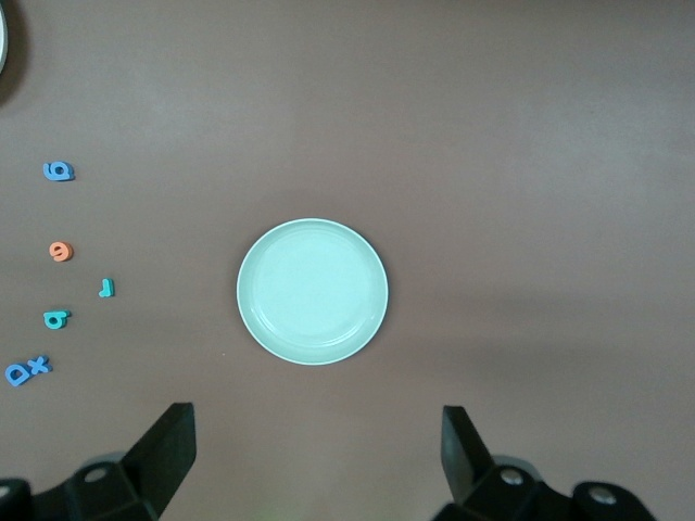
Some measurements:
| fingertips → the blue plate near (x=312, y=287) | 411 millimeters |
